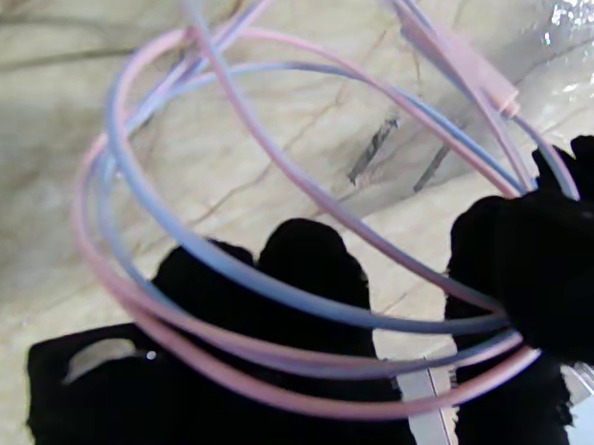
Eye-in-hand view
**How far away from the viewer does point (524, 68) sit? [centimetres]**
26.7 centimetres from the camera.

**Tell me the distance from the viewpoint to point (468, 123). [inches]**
I'd say 11.0 inches.

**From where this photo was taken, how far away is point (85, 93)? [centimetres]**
Estimated at 17.7 centimetres.

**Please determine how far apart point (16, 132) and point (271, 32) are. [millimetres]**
It comes to 86 millimetres.

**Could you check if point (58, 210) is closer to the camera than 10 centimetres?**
No.

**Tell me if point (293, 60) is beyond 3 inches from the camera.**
Yes.

